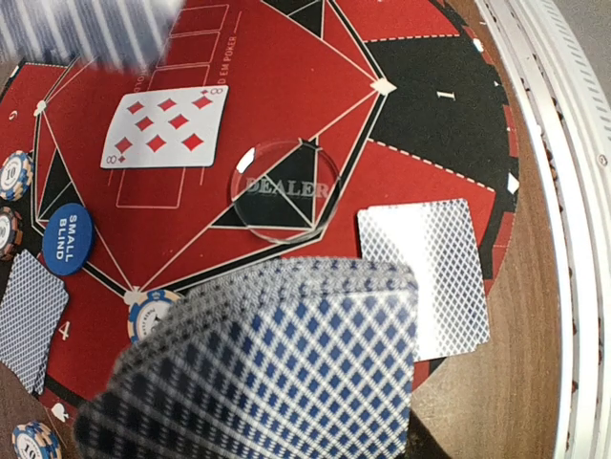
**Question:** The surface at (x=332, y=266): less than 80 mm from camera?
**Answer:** Yes

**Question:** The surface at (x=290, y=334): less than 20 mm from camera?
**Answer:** No

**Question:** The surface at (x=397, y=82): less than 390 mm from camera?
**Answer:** Yes

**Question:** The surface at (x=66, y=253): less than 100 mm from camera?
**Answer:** No

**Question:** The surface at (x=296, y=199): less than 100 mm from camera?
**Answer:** No

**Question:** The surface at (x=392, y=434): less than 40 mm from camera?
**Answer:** No

